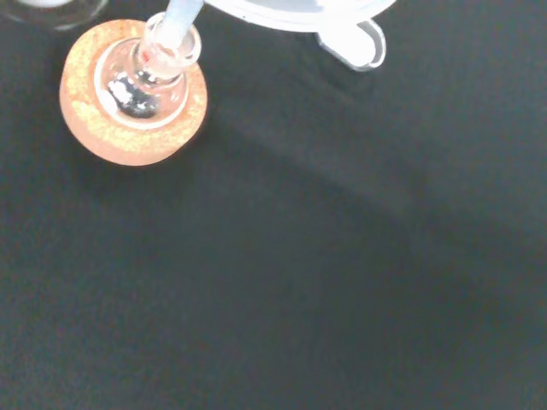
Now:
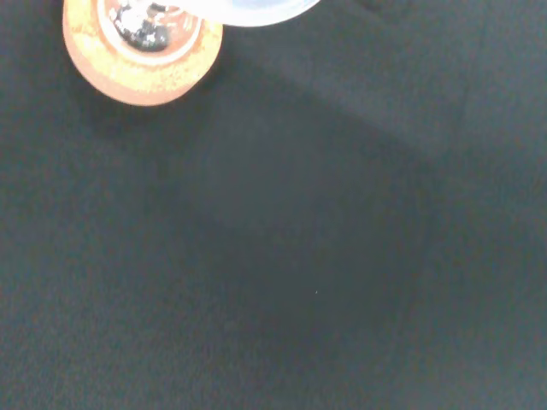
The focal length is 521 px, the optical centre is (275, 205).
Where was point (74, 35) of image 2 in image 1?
[72, 102]
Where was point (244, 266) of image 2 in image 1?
[222, 322]
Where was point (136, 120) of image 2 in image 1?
[123, 179]
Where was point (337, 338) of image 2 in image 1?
[311, 396]
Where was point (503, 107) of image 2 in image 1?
[463, 176]
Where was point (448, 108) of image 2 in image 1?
[412, 176]
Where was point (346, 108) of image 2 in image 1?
[319, 174]
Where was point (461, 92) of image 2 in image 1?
[423, 162]
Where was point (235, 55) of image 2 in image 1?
[218, 123]
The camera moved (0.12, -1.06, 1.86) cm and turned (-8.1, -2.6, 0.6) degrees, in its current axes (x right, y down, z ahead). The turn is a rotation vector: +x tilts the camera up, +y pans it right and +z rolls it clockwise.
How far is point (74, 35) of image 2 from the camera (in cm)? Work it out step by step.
In image 1: (72, 102)
Lens distortion: small
With the camera's turn undone = (72, 102) rotated by (8.1, 2.6, -0.6) degrees = (90, 27)
Disparity in x = 90 − 74 = 16 px
Pixels from centre = 90 − 275 = -185 px
Depth = (focal length × move right − pixels from centre × move ahead) ÷ disparity = (521 × 0.12 − (-185) × 1.86) ÷ 16 = (62.52 − (-344.1)) ÷ 16 = 406.62 ÷ 16 = 25.4 cm
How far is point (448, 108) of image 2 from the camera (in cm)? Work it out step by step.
In image 1: (412, 176)
Lens distortion: small
With the camera's turn undone = (412, 176) rotated by (8.1, 2.6, -0.6) degrees = (440, 99)
Disparity in y = 99 − 108 = -9 px, too small to triangulate
Estimated depth ≈ 37.6 cm
